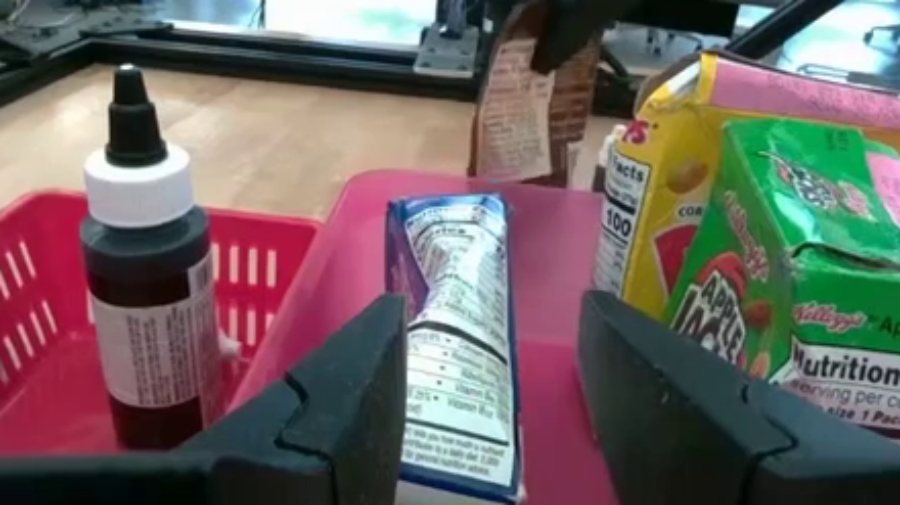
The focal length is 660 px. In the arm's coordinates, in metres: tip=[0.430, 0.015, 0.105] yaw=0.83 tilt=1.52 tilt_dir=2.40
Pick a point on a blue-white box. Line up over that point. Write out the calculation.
Blue-white box: at (448, 360)
Where the gripper would land: (468, 471)
Gap right in the picture ≈ -0.004 m
Gap up in the picture ≈ 0.024 m
Picture right, in the arm's axes = (cos(yaw), sin(yaw)) = (cos(0.83), sin(0.83)) = (0.675, 0.738)
Picture up, in the arm's axes = (-sin(yaw), cos(yaw)) = (-0.738, 0.675)
Move = gap right · picture right + gap up · picture up = -0.004 · (0.675, 0.738) + 0.024 · (-0.738, 0.675) = (-0.020, 0.013) m
Target = tip + move = (0.430, 0.015) + (-0.020, 0.013) = (0.410, 0.028) m
Distance to move = √((-0.020)² + 0.013²) = 0.024 m
Lined up before the move (within 0.02 m)? 0.024 ≥ 0.02, so no
